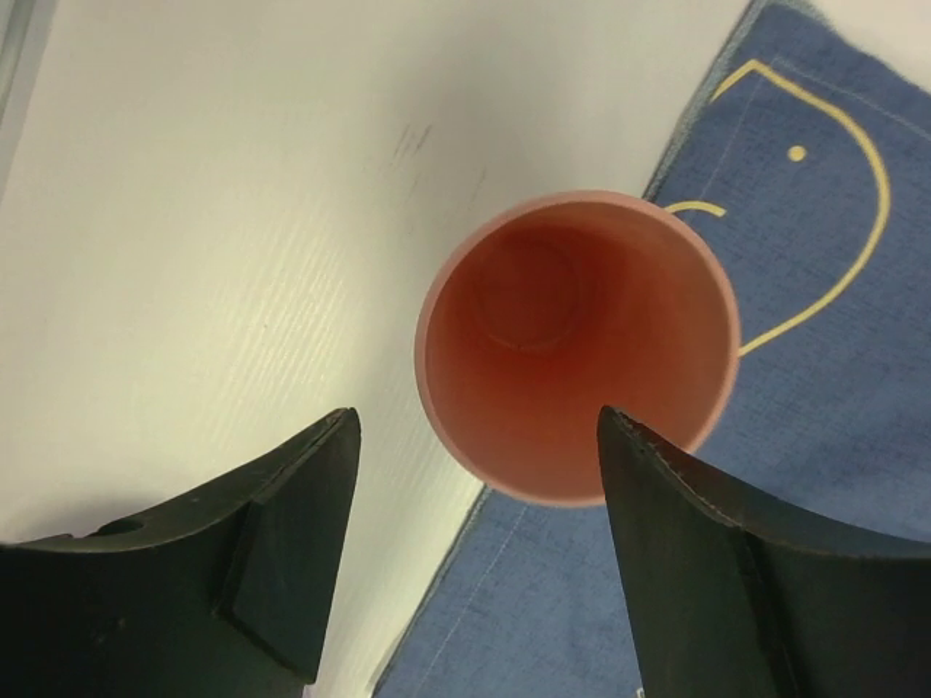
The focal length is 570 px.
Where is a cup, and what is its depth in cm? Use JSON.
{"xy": [584, 301], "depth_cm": 26.9}
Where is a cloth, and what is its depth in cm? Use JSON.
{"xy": [803, 163], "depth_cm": 25.6}
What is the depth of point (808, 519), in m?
0.077
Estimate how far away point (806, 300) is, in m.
0.272
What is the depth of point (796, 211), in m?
0.261
